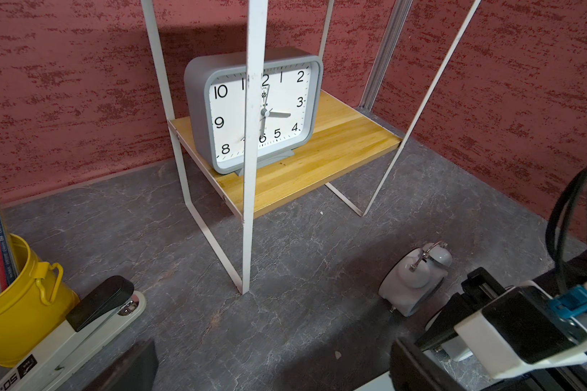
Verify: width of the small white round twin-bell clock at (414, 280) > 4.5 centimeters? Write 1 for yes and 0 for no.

1

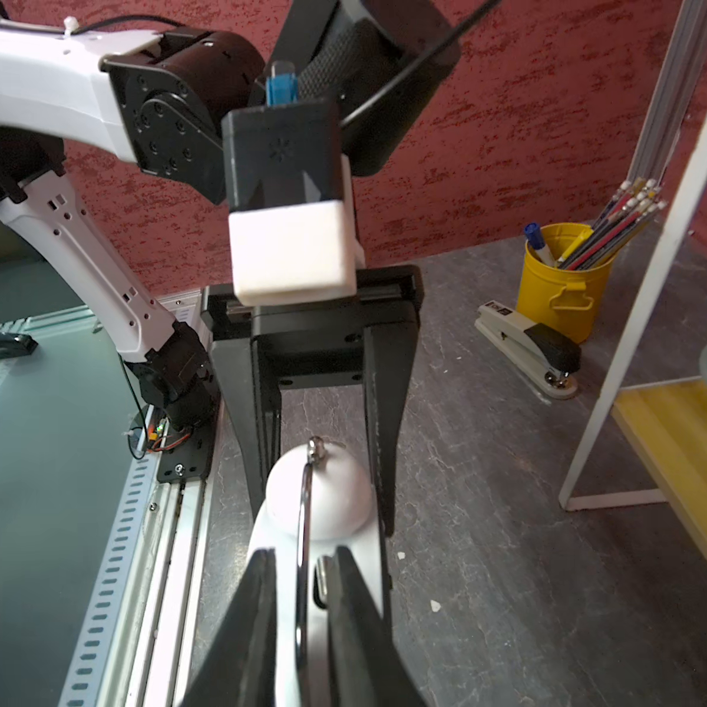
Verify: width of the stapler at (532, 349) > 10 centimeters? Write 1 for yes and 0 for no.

0

